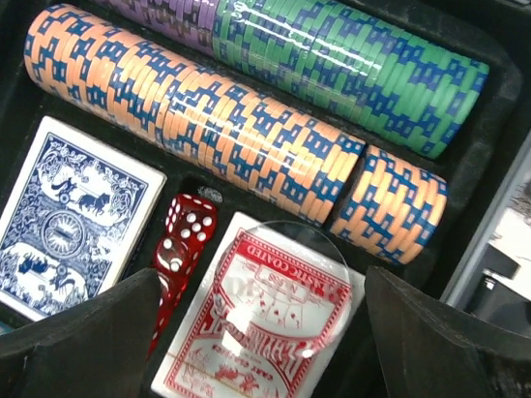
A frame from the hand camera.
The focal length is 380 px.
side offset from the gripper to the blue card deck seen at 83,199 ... 3 inches left
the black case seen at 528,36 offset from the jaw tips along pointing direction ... 2 inches
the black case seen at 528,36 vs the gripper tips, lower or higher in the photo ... higher
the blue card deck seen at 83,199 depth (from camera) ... 7 inches
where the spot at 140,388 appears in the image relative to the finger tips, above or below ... below
